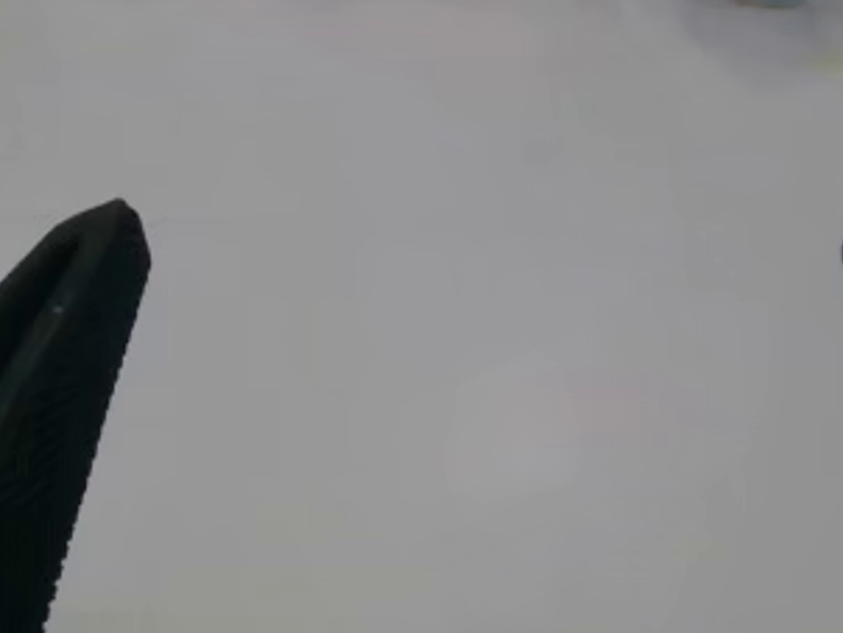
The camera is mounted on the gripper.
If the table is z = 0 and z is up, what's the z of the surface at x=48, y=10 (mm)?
0 mm

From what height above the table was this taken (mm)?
228 mm

